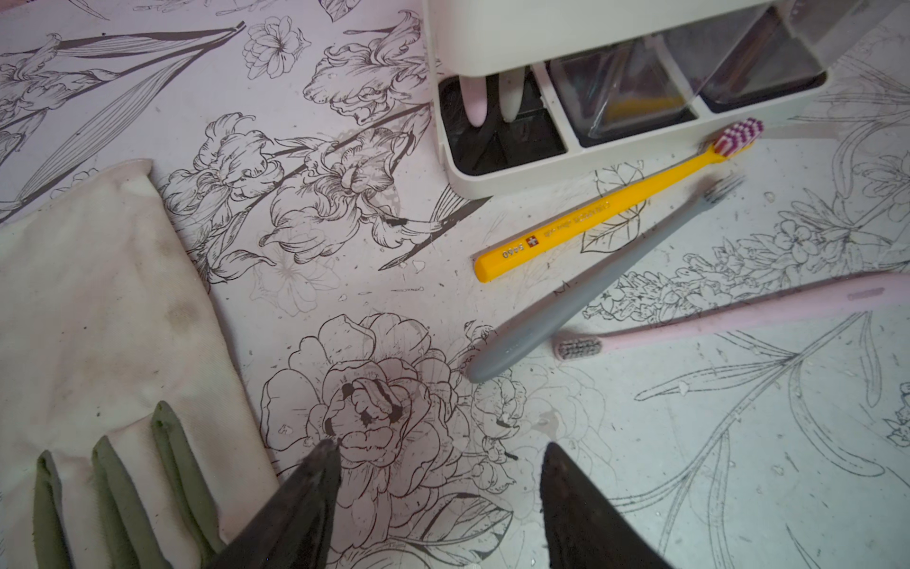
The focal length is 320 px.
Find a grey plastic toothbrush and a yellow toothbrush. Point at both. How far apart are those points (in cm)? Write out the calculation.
Grey plastic toothbrush: pixel (513, 344), depth ≈ 16.5 cm
Yellow toothbrush: pixel (497, 261), depth ≈ 17.7 cm
Difference across the image ≈ 4.1 cm
Depth difference = 17.7 - 16.5 = 1.2 cm
Straight-line distance = sqrt(difference across the image^2 + depth difference^2) = sqrt(4.1^2 + 1.2^2) = 4.3 cm
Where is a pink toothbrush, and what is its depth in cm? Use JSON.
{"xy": [794, 305], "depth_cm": 15.9}
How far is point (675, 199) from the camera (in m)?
0.190
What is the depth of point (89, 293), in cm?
18.9
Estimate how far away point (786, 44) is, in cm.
16.6
